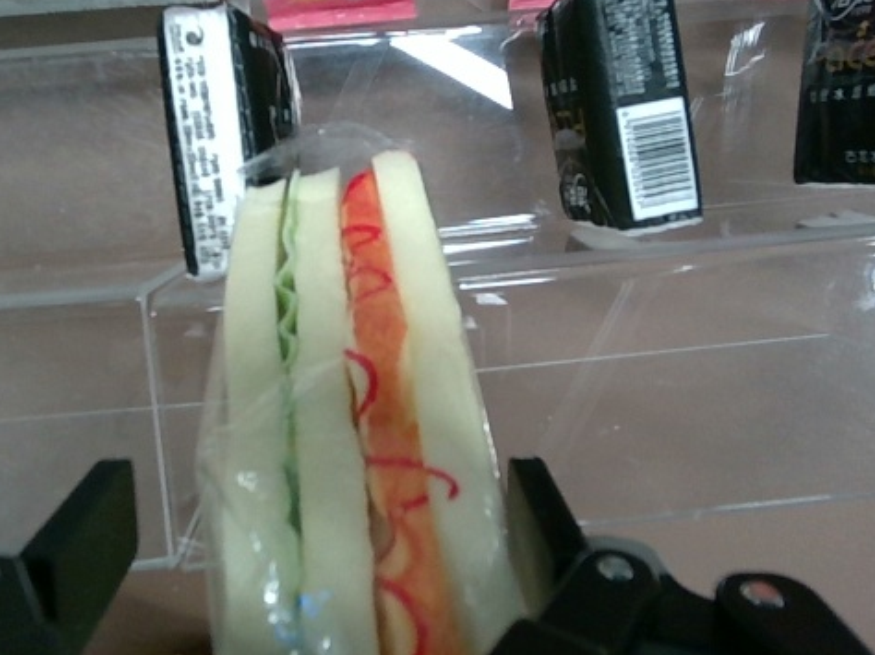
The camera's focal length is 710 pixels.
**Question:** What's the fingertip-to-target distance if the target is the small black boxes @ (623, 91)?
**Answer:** ~12.9 cm

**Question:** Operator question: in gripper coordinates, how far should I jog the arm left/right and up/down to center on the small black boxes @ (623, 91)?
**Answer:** 8.0 cm to the right, 8.5 cm up

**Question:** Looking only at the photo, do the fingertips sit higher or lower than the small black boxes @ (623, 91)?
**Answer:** lower

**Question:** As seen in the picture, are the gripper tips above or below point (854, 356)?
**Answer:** below

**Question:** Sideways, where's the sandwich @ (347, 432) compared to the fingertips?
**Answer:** 0.5 cm to the right

